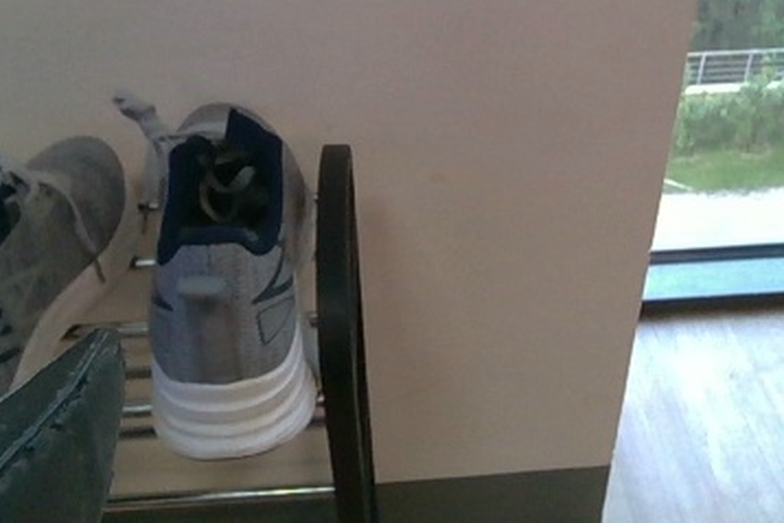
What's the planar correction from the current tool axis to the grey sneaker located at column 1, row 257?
Move 22.4 centimetres to the left and 19.7 centimetres down.
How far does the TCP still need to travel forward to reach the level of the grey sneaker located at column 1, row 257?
Something like 28.8 centimetres.
